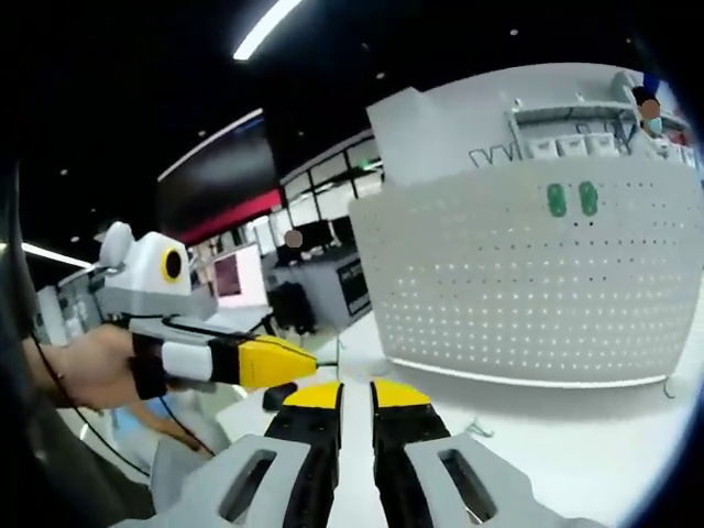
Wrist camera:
The spot at column 407, row 151 vs the spot at column 182, row 201, which is nearer the lens?
Answer: the spot at column 182, row 201
Estimate the distance between the camera and the spot at column 289, row 175. Round it. Don't use digits.
Answer: one hundred ninety inches
Work out how far the spot at column 364, row 447 is from the camera's viewpoint. Round it. Don't use digits.
Answer: twelve inches
Compute the depth of the spot at column 406, row 213 in camera coordinates. Round it. Don't use digits.
Answer: fifteen inches
Pick the farther one: the spot at column 513, row 149 or the spot at column 326, row 352.
Answer: the spot at column 513, row 149
Give the 3D distance separating the spot at column 326, row 352 and the spot at column 289, row 175. Round it. Don't use digits.
Answer: one hundred ninety-nine inches
